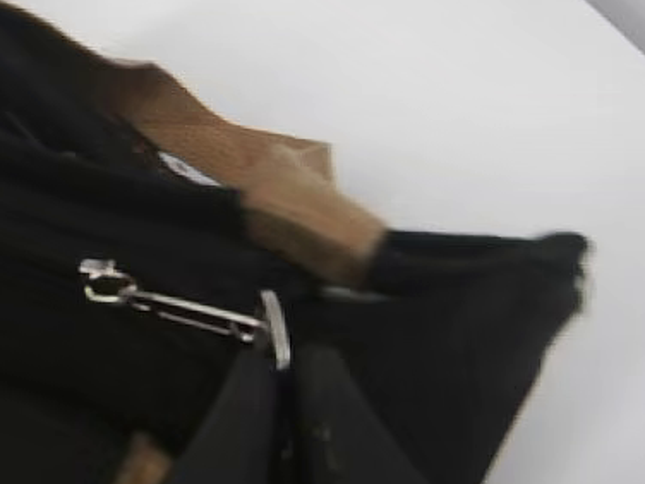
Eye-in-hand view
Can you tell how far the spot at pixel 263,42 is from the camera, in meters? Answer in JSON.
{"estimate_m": 0.375}
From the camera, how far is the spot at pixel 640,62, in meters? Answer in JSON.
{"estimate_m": 0.383}
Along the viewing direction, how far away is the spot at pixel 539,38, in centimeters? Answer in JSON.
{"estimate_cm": 38.4}
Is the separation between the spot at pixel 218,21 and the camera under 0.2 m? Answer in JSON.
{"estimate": false}
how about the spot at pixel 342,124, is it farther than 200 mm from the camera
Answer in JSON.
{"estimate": true}
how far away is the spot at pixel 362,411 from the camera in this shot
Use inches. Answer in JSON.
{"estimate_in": 3.9}
